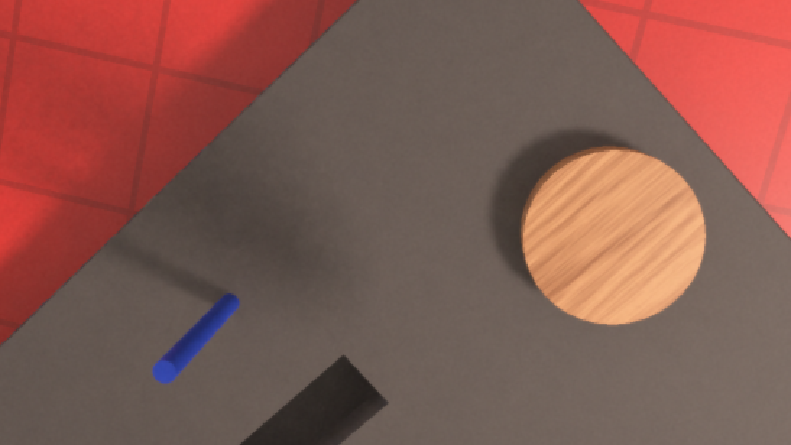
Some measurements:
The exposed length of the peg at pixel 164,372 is 4.5 cm.
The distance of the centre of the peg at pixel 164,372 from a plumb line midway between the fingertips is 3.0 cm.
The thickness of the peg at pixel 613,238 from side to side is 3.5 cm.
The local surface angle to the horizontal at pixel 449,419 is 0°.
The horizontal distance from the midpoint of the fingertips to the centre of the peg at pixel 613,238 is 6.6 cm.
